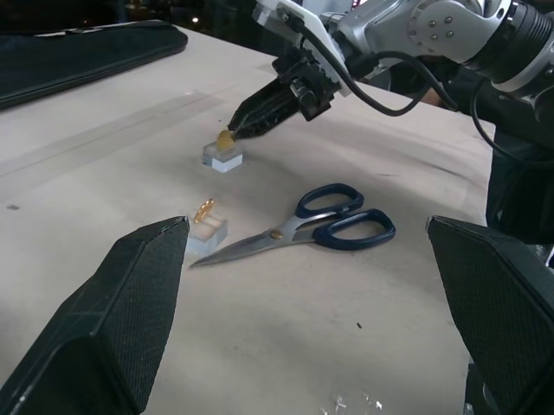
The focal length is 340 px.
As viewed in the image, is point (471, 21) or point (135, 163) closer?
point (471, 21)

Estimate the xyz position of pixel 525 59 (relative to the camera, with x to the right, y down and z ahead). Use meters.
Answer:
(0.190, -0.114, 0.262)

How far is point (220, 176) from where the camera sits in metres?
0.33

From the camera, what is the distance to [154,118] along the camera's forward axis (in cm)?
41.2

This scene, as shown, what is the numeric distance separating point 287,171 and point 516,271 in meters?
0.29

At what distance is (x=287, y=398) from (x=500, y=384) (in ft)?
0.44

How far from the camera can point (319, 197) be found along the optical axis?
32.6 cm

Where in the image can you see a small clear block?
[223, 156]

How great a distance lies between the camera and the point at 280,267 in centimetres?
25.2

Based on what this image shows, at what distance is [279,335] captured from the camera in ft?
0.68

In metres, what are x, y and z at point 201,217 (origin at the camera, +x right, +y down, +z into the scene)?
(-0.057, 0.007, 0.262)

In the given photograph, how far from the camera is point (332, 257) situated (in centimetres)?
26.8

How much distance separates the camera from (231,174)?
1.111 ft

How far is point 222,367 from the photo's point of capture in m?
0.19

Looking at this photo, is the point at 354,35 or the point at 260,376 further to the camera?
the point at 354,35

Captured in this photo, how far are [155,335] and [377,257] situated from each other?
0.23 m

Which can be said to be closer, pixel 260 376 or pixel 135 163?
pixel 260 376

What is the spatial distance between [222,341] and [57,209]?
17.3cm
